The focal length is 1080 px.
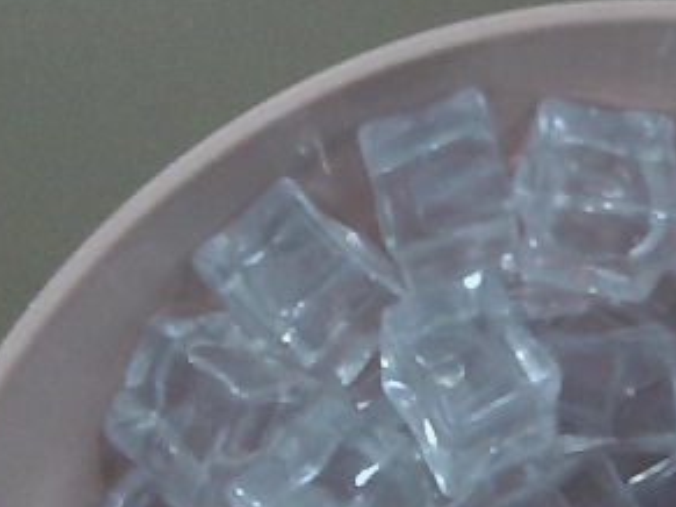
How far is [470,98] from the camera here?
157mm

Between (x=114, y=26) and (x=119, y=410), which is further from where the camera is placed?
(x=114, y=26)

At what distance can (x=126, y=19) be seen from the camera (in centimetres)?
27.6

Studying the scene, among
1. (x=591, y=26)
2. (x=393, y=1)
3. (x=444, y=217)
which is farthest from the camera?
(x=393, y=1)

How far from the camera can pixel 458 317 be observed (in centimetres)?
16.6

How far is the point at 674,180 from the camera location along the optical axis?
16.2cm

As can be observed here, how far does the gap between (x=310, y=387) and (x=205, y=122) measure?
11.2 centimetres

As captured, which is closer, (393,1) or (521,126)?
(521,126)

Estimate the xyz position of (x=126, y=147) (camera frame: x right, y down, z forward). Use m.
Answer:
(-0.050, -0.026, 0.269)

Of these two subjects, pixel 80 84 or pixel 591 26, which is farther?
pixel 80 84

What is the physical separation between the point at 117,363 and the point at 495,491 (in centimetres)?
6.2

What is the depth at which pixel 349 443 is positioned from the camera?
0.169 metres

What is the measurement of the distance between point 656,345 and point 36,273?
15.7 cm

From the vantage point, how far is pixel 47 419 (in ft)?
0.538

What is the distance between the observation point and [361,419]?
16.9cm

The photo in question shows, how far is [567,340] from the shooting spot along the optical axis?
0.559ft

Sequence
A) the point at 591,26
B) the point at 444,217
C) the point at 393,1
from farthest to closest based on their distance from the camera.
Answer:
the point at 393,1
the point at 444,217
the point at 591,26

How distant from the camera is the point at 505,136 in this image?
163 millimetres

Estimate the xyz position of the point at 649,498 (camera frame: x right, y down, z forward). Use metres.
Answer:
(0.051, 0.040, 0.174)

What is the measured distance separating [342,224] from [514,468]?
0.156 feet

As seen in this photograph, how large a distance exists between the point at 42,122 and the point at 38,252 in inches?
1.28

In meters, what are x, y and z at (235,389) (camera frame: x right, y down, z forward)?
(-0.015, 0.021, 0.169)
